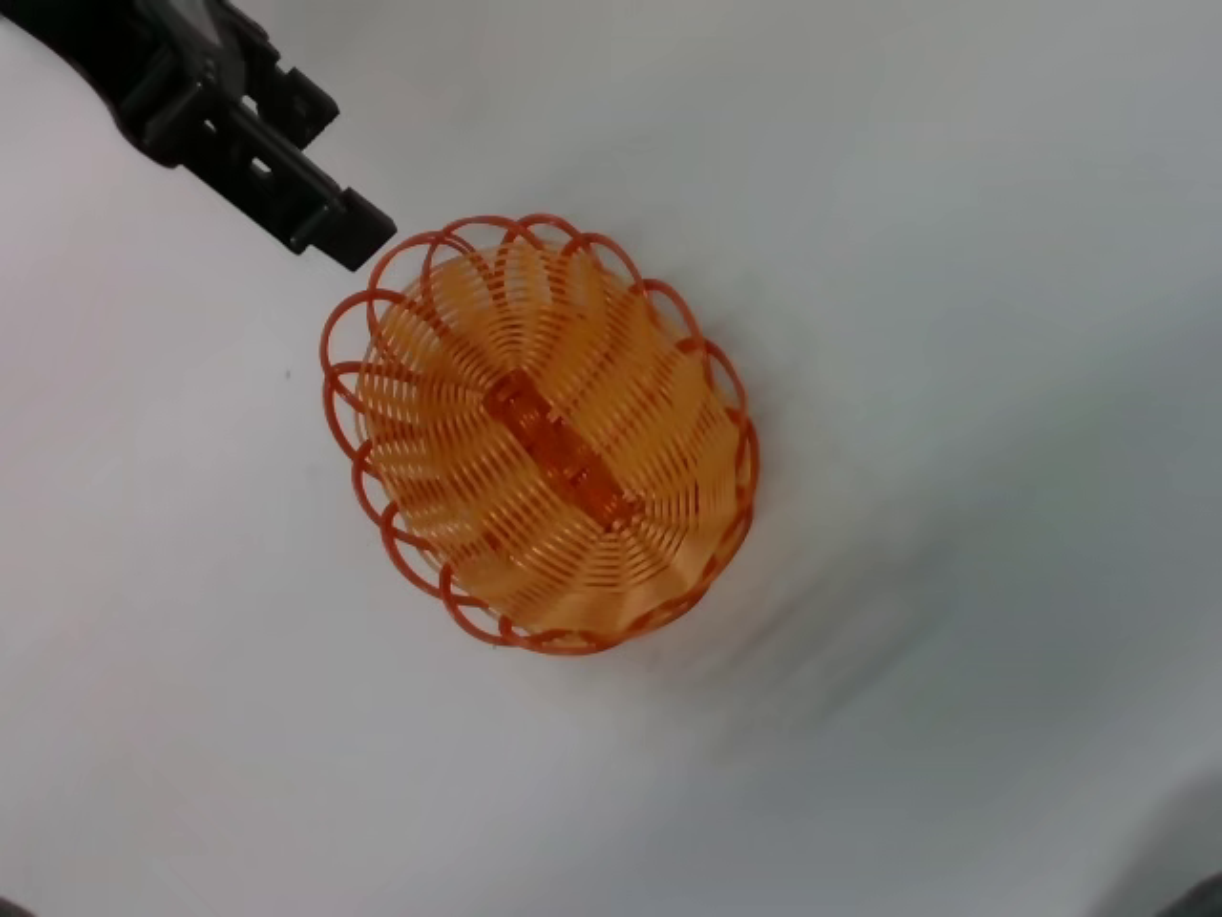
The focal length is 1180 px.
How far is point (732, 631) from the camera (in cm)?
35.2
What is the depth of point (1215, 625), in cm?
32.3
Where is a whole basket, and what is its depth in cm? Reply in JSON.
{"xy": [554, 434], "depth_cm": 34.0}
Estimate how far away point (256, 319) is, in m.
0.41
